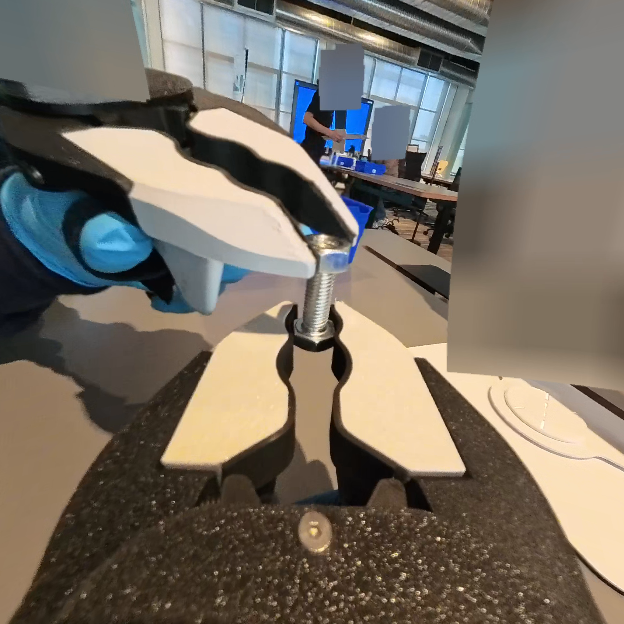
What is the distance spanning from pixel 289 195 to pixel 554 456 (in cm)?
27.3

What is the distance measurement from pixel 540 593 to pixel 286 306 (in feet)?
0.330

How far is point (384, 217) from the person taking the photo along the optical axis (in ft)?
11.665

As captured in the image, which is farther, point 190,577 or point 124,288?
point 124,288

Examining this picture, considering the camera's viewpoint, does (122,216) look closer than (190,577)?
No

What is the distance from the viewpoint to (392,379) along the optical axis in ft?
0.283

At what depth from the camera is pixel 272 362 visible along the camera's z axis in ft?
0.298

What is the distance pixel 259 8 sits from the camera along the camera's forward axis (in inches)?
197.67

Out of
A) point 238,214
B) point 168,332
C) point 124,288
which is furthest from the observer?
point 124,288

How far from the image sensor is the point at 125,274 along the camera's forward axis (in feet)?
0.416

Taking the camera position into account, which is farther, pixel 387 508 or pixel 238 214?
pixel 238 214

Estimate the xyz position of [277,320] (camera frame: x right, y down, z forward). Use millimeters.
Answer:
(-13, 3, 112)

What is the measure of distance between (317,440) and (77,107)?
0.212 m

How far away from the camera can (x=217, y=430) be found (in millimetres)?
69

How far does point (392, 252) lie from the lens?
2.218 ft

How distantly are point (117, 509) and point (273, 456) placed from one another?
0.031 m

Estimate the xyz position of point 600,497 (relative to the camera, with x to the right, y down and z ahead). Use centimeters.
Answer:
(19.7, 12.7, 19.8)

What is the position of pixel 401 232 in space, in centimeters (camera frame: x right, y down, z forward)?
(132.4, -115.7, 442.9)

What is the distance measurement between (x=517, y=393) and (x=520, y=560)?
27.2 cm

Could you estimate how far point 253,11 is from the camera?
16.636 feet

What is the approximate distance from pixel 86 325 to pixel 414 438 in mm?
325

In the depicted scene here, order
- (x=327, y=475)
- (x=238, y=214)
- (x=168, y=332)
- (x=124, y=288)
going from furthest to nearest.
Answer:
(x=124, y=288) > (x=168, y=332) > (x=327, y=475) > (x=238, y=214)

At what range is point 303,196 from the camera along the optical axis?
105mm
